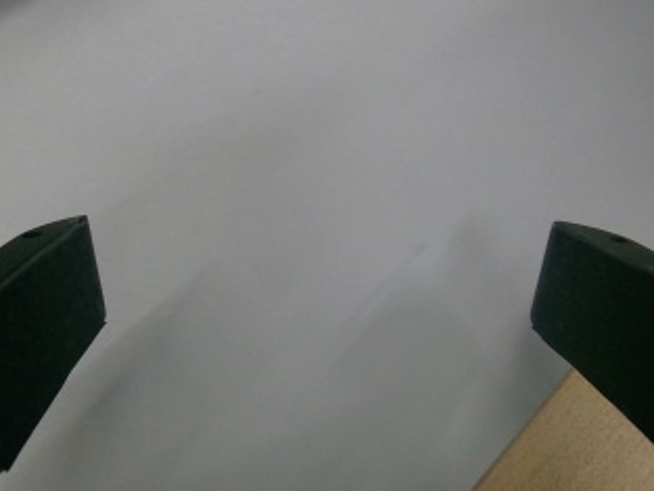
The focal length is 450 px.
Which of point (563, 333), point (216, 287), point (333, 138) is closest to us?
point (563, 333)

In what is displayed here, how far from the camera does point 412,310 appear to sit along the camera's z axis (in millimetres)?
117

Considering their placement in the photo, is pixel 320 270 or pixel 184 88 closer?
pixel 320 270

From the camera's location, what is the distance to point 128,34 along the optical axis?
15.2 cm

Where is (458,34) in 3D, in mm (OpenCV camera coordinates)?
(45, -73, 160)

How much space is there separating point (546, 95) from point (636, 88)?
0.029 metres

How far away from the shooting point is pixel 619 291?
0.076 metres

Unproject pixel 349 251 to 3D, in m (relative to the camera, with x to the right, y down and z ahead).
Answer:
(0.006, 0.002, 0.123)

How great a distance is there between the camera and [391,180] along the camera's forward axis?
133 millimetres

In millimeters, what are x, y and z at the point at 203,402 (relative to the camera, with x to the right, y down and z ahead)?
(-29, 37, 103)

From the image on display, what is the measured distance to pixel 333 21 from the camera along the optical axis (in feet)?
0.522

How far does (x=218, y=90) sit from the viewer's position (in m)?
0.144

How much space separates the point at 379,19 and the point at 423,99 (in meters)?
0.038

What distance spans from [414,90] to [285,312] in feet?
0.276

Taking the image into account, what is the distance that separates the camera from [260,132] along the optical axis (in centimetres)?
13.7

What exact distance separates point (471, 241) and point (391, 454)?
0.059 metres

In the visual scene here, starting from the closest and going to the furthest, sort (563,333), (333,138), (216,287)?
(563,333)
(216,287)
(333,138)

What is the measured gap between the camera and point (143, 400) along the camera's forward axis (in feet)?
0.334

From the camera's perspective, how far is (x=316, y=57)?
15.2cm

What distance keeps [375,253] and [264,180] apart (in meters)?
0.038

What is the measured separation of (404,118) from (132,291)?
95 mm

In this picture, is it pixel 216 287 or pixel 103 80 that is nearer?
pixel 216 287

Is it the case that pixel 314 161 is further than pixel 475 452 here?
Yes
